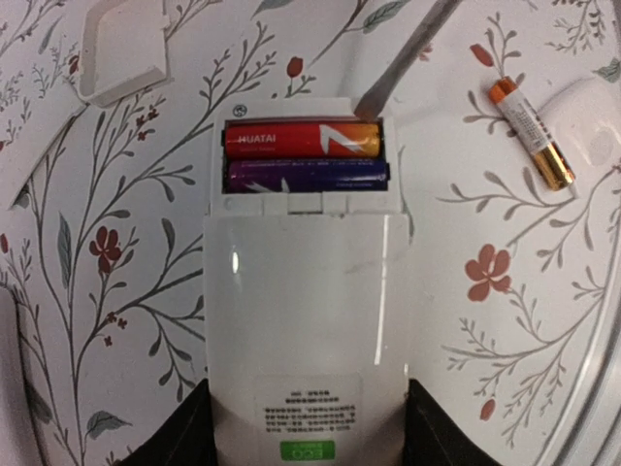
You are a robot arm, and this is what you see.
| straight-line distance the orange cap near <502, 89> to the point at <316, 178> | 7 centimeters |
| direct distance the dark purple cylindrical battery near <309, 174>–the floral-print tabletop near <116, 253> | 7 centimeters |
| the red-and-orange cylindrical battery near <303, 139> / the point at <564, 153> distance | 9 centimeters |
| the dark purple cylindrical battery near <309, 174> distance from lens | 9 centimeters |
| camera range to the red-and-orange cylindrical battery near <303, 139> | 9 centimeters |
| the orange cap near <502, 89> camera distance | 9 centimeters |
